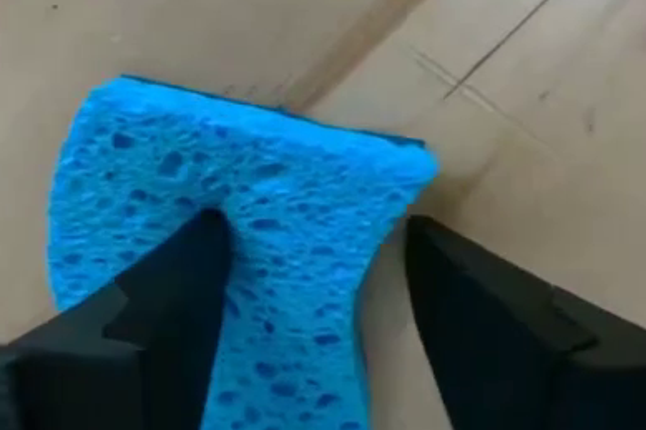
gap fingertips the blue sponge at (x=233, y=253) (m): 0.023
